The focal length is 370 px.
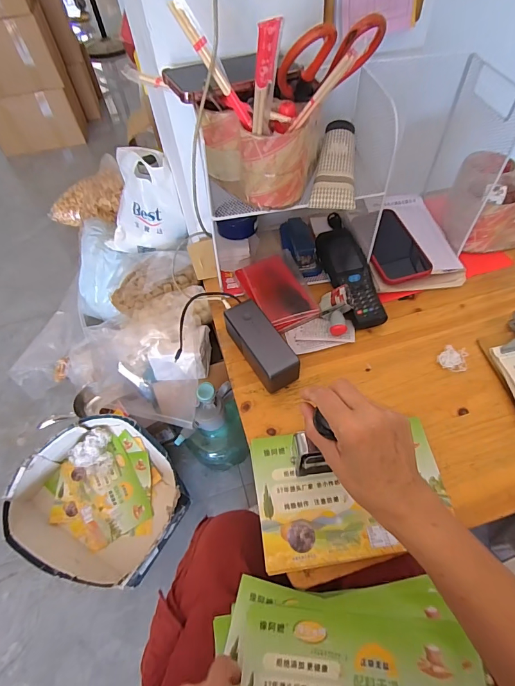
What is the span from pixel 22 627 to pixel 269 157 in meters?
1.055

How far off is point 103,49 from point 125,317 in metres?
2.083

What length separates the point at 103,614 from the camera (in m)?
0.803

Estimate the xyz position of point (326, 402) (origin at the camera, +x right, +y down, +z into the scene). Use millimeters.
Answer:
(60, 51, 316)

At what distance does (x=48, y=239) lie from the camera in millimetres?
1564

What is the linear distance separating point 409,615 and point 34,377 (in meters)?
1.108

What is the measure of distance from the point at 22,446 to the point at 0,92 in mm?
1478

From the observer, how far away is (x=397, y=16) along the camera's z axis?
47.6cm

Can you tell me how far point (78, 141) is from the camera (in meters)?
1.728

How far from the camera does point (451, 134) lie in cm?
59.1

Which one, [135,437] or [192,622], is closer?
[192,622]

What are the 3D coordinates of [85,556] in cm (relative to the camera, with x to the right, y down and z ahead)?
(-34.5, 42.8, 73.8)

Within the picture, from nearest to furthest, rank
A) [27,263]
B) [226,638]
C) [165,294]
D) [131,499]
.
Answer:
[226,638] < [131,499] < [165,294] < [27,263]

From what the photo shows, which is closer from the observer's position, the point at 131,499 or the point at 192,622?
the point at 192,622

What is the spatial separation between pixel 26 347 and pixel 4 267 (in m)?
0.467

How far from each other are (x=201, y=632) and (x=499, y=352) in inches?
19.84

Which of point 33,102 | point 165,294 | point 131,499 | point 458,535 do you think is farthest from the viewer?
point 33,102

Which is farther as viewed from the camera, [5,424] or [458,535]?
[5,424]

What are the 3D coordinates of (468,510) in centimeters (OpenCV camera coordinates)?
(23.7, 18.8, 40.9)

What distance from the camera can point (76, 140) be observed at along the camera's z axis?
1.717 metres

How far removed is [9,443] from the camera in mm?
1008

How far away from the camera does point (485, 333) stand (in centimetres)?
53.7

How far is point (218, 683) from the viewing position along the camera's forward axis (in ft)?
1.019
